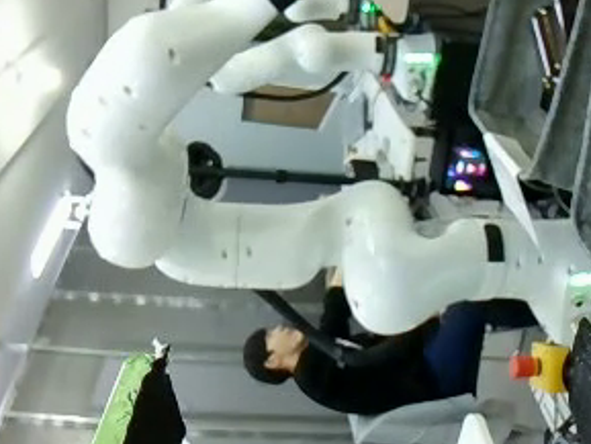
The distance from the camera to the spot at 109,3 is 5760mm.
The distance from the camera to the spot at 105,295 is 4707mm.
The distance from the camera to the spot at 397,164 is 2139mm.
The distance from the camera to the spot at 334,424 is 3856mm.
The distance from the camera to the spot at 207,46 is 751mm.
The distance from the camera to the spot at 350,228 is 980mm.
